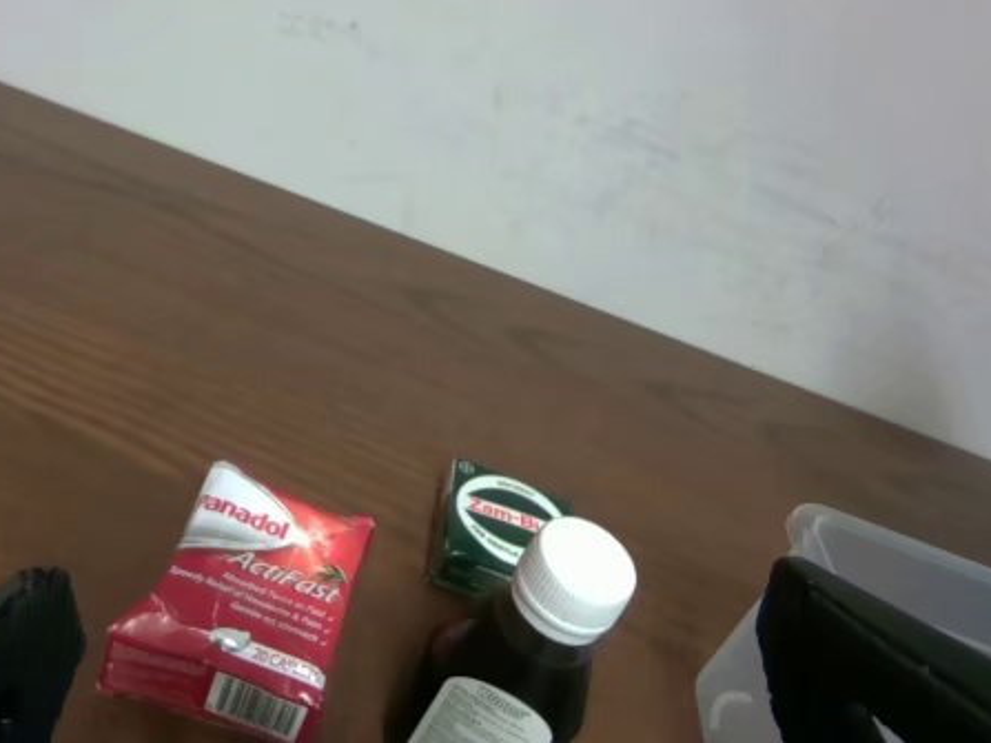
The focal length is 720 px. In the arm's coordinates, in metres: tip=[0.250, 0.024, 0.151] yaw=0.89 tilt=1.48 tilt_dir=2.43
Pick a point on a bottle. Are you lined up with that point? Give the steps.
Bottle: at (497, 690)
Spot straight below the gripper: below the image
Error right in the image ≈ 0.065 m
Error up in the image ≈ 0.061 m
Image right, in the arm's axes = (cos(yaw), sin(yaw)) = (cos(0.89), sin(0.89)) = (0.629, 0.777)
Image up, in the arm's axes = (-sin(yaw), cos(yaw)) = (-0.777, 0.629)
Move = error right × image right + error up × image up = 0.065 × (0.629, 0.777) + 0.061 × (-0.777, 0.629) = (-0.007, 0.089) m
New position = tip + move = (0.250, 0.024) + (-0.007, 0.089) = (0.243, 0.113) m
Length of the move = √((-0.007)² + 0.089²) = 0.089 m
Lined up (within 0.02 m)? 0.089 ≥ 0.02, so no
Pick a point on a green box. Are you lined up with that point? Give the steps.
Green box: at (493, 509)
Spot straight below the gripper: below the image
Error right in the image ≈ 0.094 m
Error up in the image ≈ 0.182 m
Image right, in the arm's axes = (cos(yaw), sin(yaw)) = (cos(0.89), sin(0.89)) = (0.629, 0.777)
Image up, in the arm's axes = (-sin(yaw), cos(yaw)) = (-0.777, 0.629)
Move = error right × image right + error up × image up = 0.094 × (0.629, 0.777) + 0.182 × (-0.777, 0.629) = (-0.082, 0.188) m
New position = tip + move = (0.250, 0.024) + (-0.082, 0.188) = (0.168, 0.212) m
Length of the move = √((-0.082)² + 0.188²) = 0.205 m
Lined up (within 0.02 m)? 0.205 ≥ 0.02, so no
